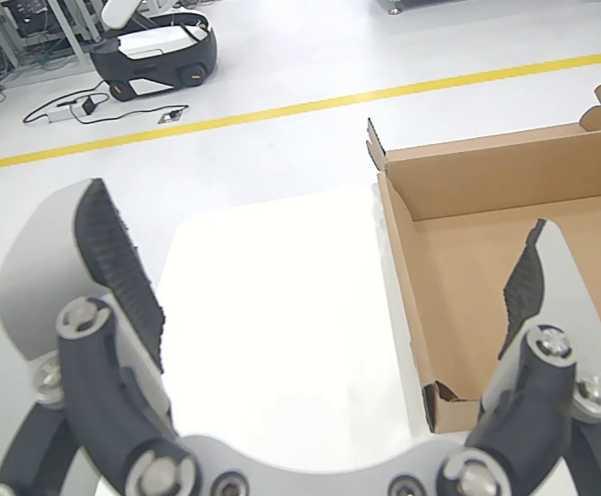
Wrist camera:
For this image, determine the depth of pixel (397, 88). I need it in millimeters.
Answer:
around 1983 mm
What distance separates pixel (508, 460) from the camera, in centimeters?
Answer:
around 6.5 cm
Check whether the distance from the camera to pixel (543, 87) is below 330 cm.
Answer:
yes
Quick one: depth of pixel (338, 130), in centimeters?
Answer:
around 182.4 cm
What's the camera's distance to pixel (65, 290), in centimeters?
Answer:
around 8.5 cm
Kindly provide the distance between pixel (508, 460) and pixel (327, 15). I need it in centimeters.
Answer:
around 330.0 cm
